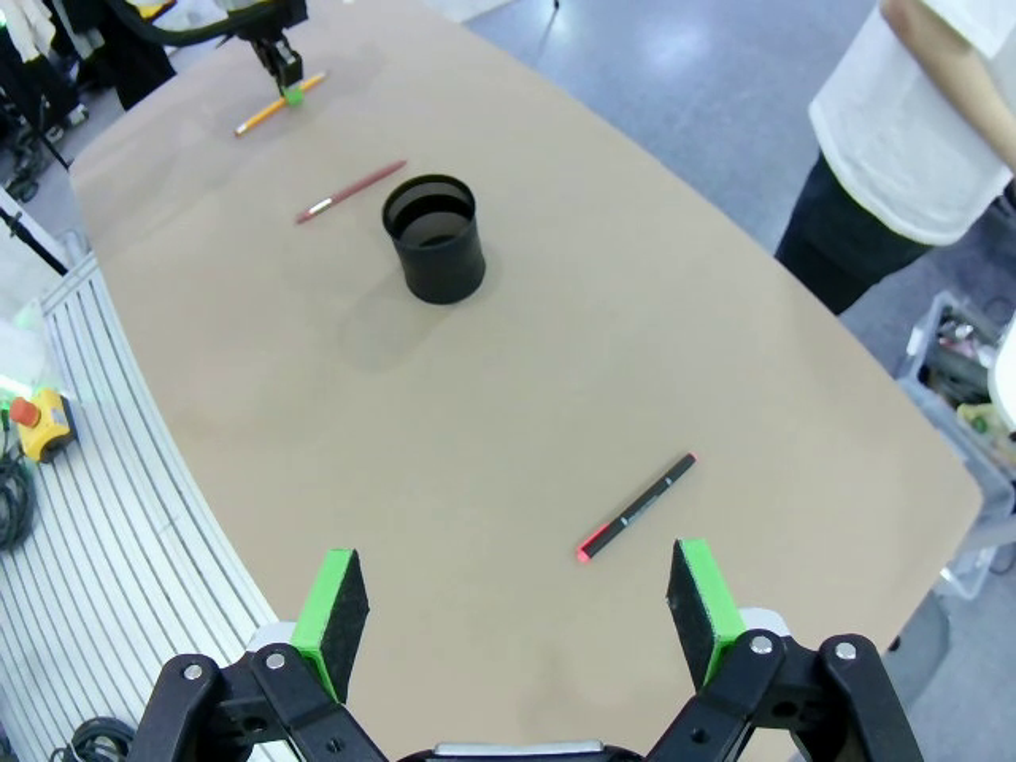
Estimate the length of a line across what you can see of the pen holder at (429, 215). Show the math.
True size: about 12.2 cm
Edges: (415, 177), (463, 297)
Size in pixels = sqrt((463 - 415)^2 + (297 - 177)^2) = 129 px
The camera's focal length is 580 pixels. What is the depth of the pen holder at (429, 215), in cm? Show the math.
Distance from the camera = focal length * true size / size in pixels = 580 * 12.2 / 129 = 54.9 cm
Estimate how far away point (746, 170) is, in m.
1.78
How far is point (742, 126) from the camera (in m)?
1.87
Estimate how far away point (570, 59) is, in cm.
203.1
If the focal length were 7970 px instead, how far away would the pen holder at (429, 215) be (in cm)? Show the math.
Distance from the camera = focal length * true size / size in pixels = 7970 * 12.2 / 129 = 753.8 cm
